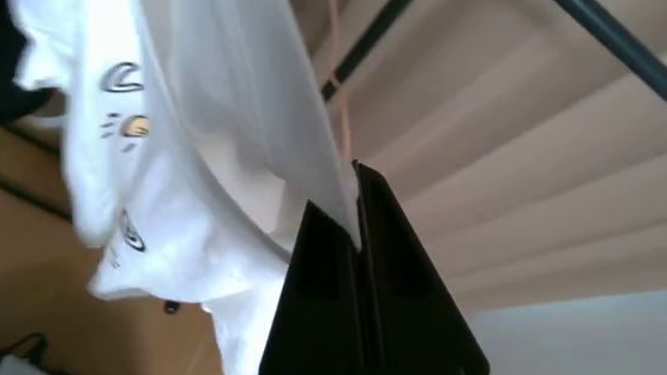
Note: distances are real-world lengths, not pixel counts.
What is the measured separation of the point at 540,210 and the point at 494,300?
0.560 meters

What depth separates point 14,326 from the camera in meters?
0.985

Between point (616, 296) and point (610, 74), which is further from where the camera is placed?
point (616, 296)

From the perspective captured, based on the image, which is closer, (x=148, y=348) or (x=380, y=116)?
(x=380, y=116)

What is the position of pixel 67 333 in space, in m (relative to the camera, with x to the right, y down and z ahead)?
(-0.729, 0.402, 1.033)

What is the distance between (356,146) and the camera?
97.9 centimetres

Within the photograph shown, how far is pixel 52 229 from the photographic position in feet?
3.611

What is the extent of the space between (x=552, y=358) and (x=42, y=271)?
4.799 feet

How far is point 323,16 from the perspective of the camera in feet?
2.163

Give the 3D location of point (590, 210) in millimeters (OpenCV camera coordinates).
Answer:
(559, 50, 867)

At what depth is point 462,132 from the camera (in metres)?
0.810

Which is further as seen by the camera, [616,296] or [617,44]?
[616,296]

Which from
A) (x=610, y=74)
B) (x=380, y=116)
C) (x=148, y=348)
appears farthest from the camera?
(x=148, y=348)

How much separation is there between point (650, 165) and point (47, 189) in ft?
4.875

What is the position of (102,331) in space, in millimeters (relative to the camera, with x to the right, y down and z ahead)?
(-653, 407, 1071)

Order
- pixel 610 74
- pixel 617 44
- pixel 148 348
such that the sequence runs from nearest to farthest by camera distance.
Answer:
pixel 617 44, pixel 610 74, pixel 148 348

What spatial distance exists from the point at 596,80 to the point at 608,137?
0.137 m

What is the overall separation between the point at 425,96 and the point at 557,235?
51.4 cm

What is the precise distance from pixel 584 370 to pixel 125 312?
1.275m

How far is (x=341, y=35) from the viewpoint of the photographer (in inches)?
26.10

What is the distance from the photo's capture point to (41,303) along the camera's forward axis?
102.7cm

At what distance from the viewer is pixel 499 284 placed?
1269 millimetres

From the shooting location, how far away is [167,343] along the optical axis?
3.741 ft
